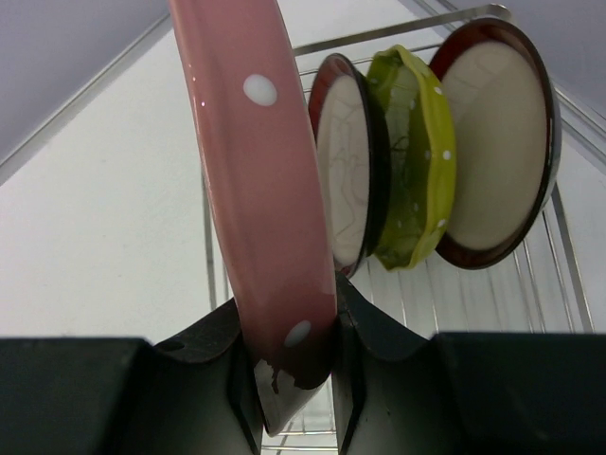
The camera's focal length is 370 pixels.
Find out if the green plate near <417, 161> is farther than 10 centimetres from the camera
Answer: Yes.
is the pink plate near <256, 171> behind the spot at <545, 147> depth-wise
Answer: No.
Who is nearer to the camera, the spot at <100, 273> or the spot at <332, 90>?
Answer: The spot at <332, 90>.
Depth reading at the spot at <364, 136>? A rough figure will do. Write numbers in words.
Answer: Twenty-nine centimetres.
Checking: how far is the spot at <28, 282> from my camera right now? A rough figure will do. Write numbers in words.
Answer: Fifty-two centimetres.
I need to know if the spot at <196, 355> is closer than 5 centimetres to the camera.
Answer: No.
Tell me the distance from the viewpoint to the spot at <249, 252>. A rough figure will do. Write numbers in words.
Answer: Eight centimetres.
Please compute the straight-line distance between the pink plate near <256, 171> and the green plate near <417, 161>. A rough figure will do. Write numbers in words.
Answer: Twenty-two centimetres.
